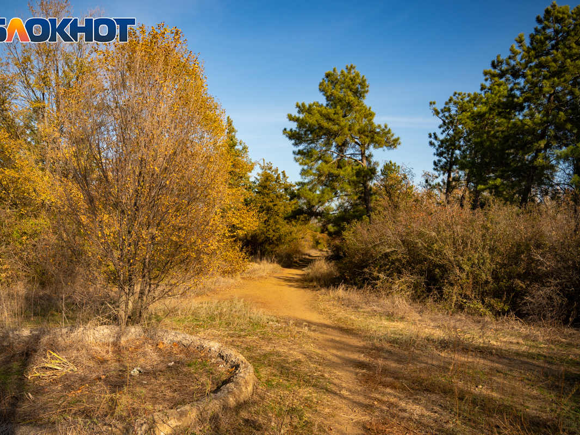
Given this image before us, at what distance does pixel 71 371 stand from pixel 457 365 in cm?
563

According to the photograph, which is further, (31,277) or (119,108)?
(31,277)

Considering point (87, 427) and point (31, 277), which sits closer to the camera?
point (87, 427)

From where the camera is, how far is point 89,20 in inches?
374

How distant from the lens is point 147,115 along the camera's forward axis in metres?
5.59

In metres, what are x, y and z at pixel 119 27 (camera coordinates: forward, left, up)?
(8.95, 4.67, 5.19)

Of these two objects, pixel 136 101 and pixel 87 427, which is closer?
pixel 87 427

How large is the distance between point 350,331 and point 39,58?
14.4m

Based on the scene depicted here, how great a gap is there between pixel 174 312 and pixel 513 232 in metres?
9.18

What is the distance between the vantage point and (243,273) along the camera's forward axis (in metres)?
18.2

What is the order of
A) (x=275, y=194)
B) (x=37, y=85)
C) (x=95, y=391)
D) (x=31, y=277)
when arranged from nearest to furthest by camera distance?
(x=95, y=391), (x=31, y=277), (x=37, y=85), (x=275, y=194)

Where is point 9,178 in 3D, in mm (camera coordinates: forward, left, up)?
(10966, 9463, 1310)

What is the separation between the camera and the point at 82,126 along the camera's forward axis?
213 inches

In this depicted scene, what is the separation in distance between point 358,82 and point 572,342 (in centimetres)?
1652

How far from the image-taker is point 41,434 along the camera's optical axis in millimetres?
2705

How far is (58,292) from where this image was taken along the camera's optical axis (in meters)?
9.15

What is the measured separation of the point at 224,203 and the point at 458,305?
23.1ft

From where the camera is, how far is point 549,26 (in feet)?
48.3

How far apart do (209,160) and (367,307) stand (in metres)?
6.57

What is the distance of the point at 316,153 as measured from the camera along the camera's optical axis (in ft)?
64.3

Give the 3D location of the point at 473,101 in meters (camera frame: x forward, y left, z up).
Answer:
(22.72, -12.44, 7.87)

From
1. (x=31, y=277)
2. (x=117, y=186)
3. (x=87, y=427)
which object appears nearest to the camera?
(x=87, y=427)

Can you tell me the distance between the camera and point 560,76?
13.9 m
